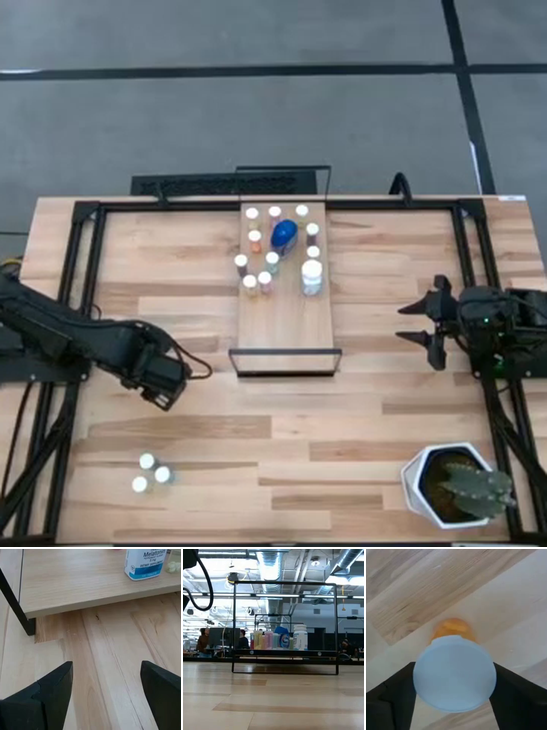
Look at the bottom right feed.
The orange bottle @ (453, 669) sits 3 centimeters from the gripper's fingertips.
